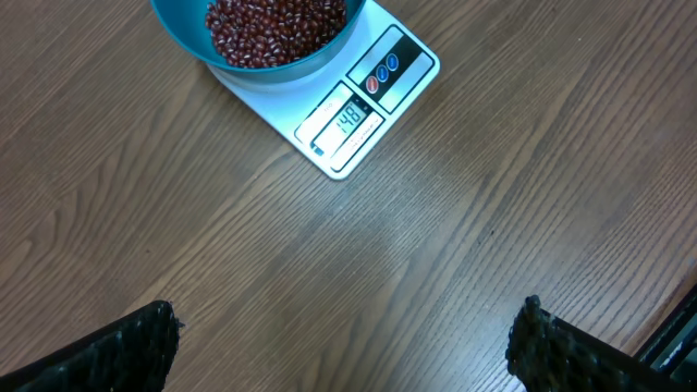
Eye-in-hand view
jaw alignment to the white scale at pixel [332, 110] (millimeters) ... left: 16; up: 1
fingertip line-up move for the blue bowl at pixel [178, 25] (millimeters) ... left: 130; up: 72
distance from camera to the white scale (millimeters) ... 323
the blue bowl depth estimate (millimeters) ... 265
